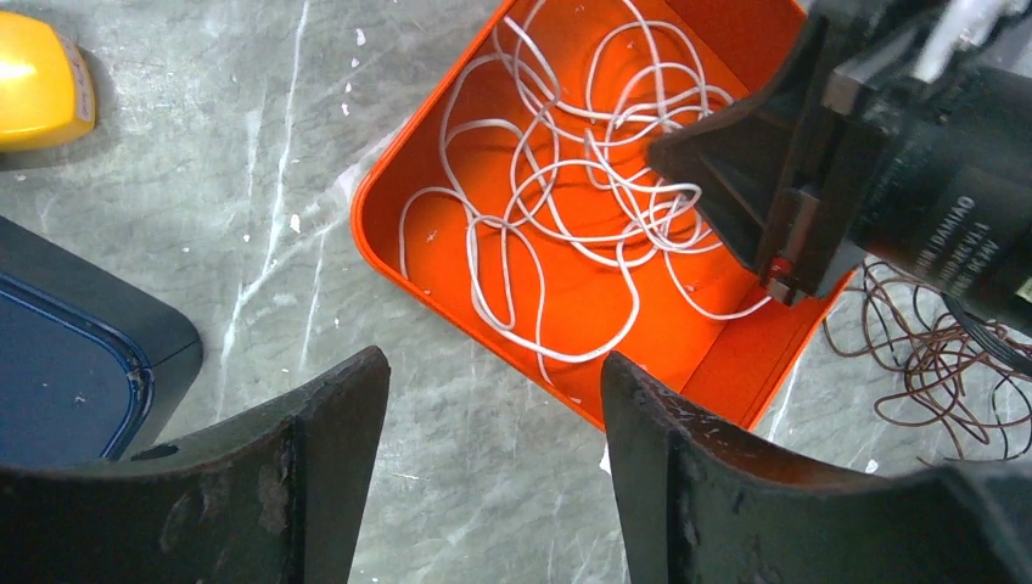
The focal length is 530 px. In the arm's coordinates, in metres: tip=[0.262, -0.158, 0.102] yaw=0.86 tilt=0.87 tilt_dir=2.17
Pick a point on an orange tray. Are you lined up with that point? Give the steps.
Orange tray: at (722, 359)
Where the gripper would land if it went straight down: (464, 337)
Offset right in the image ~ 0.139 m
Offset up in the image ~ -0.020 m
Image right, in the arm's axes = (cos(yaw), sin(yaw)) = (cos(0.86), sin(0.86)) = (0.652, 0.758)
Image up, in the arm's axes = (-sin(yaw), cos(yaw)) = (-0.758, 0.652)
Move = offset right * image right + offset up * image up = 0.139 * (0.652, 0.758) + (-0.020) * (-0.758, 0.652) = (0.106, 0.092) m
Target = tip + move = (0.262, -0.158) + (0.106, 0.092) = (0.368, -0.066) m
Distance to move = sqrt(0.106**2 + 0.092**2) = 0.140 m
Lined up (within 0.02 m)? 0.140 >= 0.02, so no
